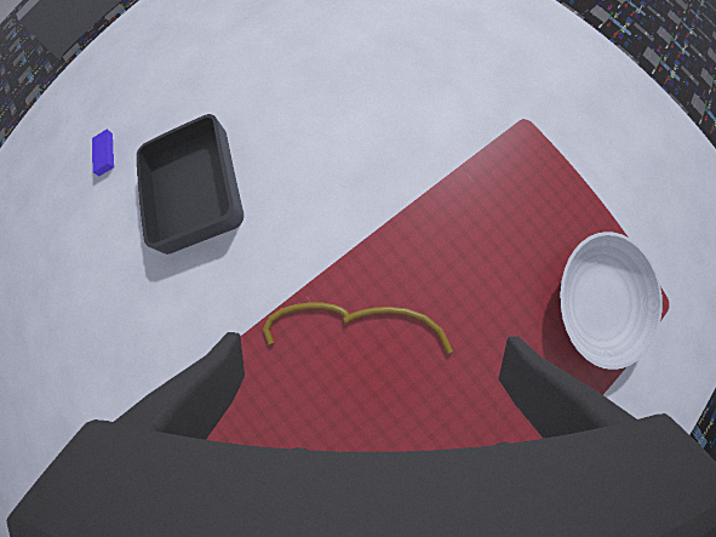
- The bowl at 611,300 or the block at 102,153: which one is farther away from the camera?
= block
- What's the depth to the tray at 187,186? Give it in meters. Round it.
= 0.32
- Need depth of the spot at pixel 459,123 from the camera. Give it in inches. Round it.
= 13
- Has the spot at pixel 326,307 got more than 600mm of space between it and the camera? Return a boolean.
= false
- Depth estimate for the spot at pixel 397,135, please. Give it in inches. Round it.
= 13
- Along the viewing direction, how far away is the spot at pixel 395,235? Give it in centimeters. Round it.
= 30
